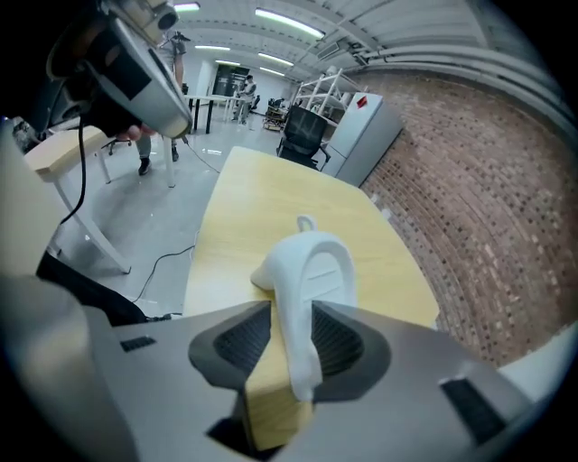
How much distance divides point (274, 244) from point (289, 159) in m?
1.332

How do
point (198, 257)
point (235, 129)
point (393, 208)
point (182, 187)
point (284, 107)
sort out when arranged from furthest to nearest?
point (284, 107), point (235, 129), point (393, 208), point (182, 187), point (198, 257)

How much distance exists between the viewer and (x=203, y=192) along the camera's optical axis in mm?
1127

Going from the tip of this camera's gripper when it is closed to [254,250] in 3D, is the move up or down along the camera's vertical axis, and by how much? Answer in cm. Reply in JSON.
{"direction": "up", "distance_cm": 3.2}

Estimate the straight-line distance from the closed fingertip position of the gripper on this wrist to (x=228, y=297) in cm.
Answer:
5.6

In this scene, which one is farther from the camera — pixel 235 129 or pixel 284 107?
pixel 284 107

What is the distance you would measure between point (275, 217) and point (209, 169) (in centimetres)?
165.4

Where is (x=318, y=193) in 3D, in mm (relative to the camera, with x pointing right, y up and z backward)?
(74, 106, -348)

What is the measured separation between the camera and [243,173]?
272mm

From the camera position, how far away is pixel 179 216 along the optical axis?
2.913ft

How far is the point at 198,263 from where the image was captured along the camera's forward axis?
0.127 metres

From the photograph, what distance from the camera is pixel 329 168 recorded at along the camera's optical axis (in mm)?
1684

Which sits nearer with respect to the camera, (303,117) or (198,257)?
(198,257)

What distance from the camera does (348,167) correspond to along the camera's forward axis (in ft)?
4.965

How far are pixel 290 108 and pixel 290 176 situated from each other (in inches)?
55.90

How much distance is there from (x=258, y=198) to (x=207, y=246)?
128 mm

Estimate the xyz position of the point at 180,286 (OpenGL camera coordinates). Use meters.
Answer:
(-0.635, -0.306, -0.630)

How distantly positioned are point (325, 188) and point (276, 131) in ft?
16.230

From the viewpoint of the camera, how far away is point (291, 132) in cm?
128.9

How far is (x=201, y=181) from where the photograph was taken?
1202mm

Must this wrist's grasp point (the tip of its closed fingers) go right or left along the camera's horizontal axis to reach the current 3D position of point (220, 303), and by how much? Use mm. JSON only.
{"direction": "left", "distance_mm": 59}

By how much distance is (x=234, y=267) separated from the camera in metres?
0.142

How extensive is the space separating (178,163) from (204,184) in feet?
1.846

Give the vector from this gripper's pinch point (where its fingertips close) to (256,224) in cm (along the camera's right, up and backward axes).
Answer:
(-4.3, 6.7, -8.7)

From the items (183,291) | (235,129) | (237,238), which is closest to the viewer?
(237,238)

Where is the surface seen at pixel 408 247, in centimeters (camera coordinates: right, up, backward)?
(124.8, -14.9, -116.5)

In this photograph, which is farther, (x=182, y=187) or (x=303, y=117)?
(x=303, y=117)
